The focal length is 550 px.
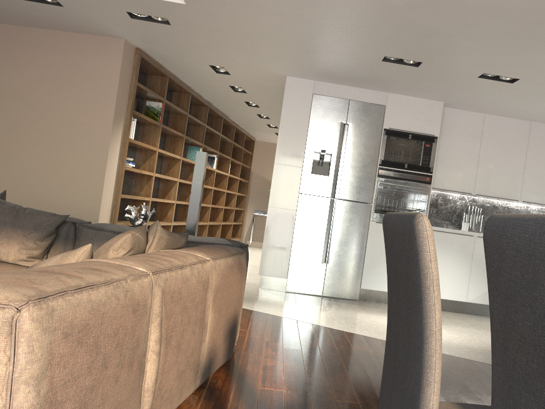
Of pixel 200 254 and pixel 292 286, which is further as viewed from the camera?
pixel 292 286

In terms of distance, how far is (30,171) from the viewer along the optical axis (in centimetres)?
618

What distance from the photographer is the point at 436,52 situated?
4720 millimetres

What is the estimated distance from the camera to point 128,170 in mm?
6537

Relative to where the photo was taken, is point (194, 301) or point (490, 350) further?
point (490, 350)

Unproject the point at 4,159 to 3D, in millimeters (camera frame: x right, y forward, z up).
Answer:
(-2842, 6233, 480)

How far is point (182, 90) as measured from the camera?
7.99 m

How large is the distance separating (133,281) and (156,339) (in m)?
0.29

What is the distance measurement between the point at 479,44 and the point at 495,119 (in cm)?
261

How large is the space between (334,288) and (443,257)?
4.47 feet

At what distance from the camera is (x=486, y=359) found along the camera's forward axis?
412 centimetres

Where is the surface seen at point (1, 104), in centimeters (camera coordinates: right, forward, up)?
(-287, 626, 107)

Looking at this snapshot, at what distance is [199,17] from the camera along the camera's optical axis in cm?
493

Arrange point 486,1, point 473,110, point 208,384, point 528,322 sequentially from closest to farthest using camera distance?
1. point 528,322
2. point 208,384
3. point 486,1
4. point 473,110

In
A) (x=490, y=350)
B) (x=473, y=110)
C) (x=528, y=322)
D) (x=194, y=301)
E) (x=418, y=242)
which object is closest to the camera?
(x=528, y=322)

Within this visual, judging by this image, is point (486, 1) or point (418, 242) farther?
point (486, 1)

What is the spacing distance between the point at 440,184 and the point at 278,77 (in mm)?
2379

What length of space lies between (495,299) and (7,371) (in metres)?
1.08

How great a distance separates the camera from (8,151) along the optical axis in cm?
623

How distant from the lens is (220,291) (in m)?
2.75

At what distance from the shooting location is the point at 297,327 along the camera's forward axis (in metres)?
4.51

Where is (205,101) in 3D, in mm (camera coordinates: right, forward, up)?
(-1030, 8842, 1615)

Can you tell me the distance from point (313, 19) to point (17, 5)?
294 centimetres
